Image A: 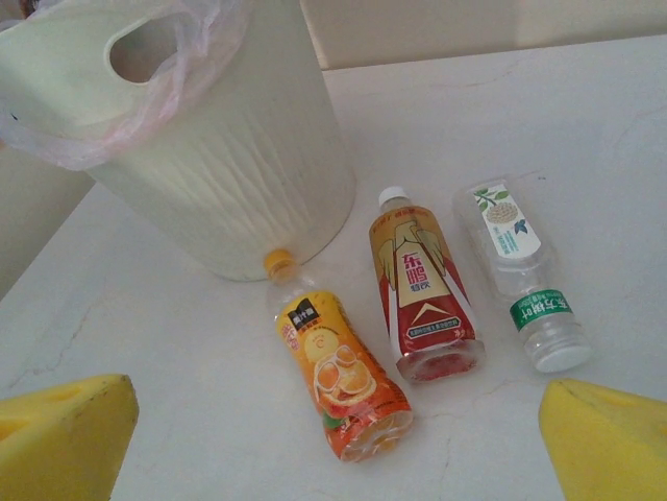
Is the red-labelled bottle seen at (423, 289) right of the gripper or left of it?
Right.
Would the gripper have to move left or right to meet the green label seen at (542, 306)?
Right.
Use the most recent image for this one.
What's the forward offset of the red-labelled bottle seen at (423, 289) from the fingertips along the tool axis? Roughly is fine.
20 centimetres.
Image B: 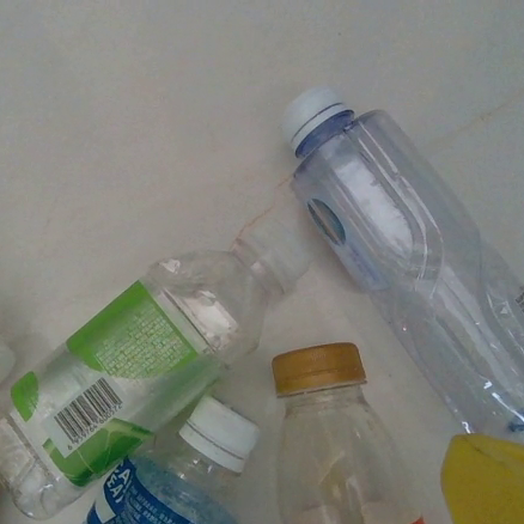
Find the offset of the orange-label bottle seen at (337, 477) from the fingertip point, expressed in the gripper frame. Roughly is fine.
5 centimetres to the right, 8 centimetres down and 6 centimetres forward.
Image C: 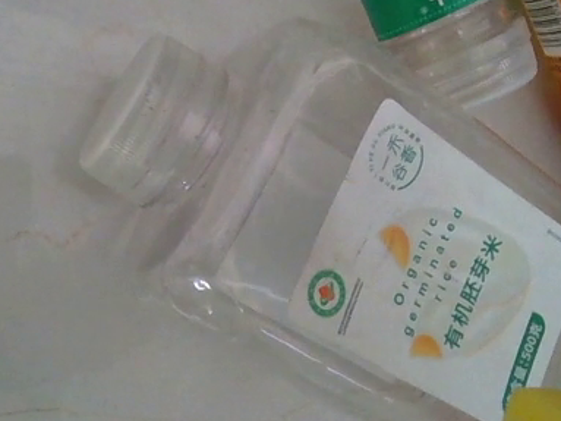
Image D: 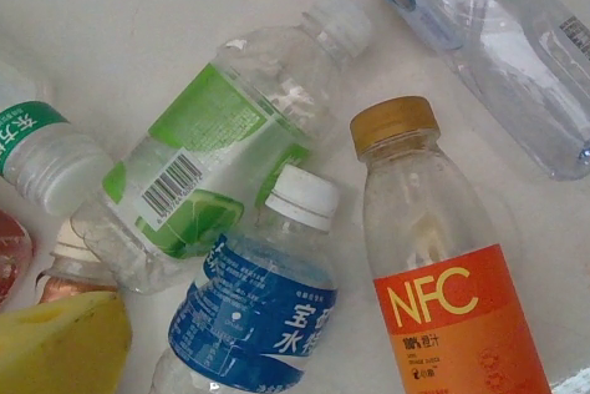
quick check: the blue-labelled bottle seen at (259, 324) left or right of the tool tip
Left.
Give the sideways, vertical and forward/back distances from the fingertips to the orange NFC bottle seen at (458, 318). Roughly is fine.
3 centimetres to the right, 7 centimetres down and 7 centimetres forward.
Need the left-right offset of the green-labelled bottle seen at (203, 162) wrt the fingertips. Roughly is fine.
7 centimetres to the left.
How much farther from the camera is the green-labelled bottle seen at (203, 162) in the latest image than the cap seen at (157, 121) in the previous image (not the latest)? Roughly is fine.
6 centimetres.
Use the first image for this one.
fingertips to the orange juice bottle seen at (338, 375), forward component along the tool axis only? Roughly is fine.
16 centimetres.
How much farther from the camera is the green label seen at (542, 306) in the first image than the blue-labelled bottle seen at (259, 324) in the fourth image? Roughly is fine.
10 centimetres.
